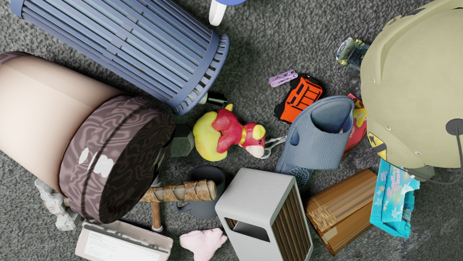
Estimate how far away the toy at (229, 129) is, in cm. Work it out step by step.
Opposite edges: (192, 132), (265, 132)
Real size ≈ 13.3 cm
Apparent size = 265 - 192 = 73 px
Focal length ≈ 330 px
Distance = focal length × real size / apparent size = 330 × 13.3 / 73 = 60.1 cm
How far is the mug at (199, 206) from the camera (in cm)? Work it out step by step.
Opposite edges: (211, 165), (196, 217)
Real size ≈ 10.5 cm
Apparent size = √((211 - 196)² + (217 - 165)²) = 54 px
Distance = focal length × real size / apparent size = 330 × 10.5 / 54 = 64.2 cm
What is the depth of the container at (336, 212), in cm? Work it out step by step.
Opposite edges: (308, 219), (376, 175)
Real size ≈ 17.7 cm
Apparent size = √((376 - 308)² + (219 - 175)²) = 81 px
Distance = focal length × real size / apparent size = 330 × 17.7 / 81 = 72.1 cm
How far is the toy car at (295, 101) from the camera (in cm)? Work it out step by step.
Opposite edges: (275, 116), (316, 79)
Real size ≈ 10.1 cm
Apparent size = √((316 - 275)² + (116 - 79)²) = 55 px
Distance = focal length × real size / apparent size = 330 × 10.1 / 55 = 60.6 cm
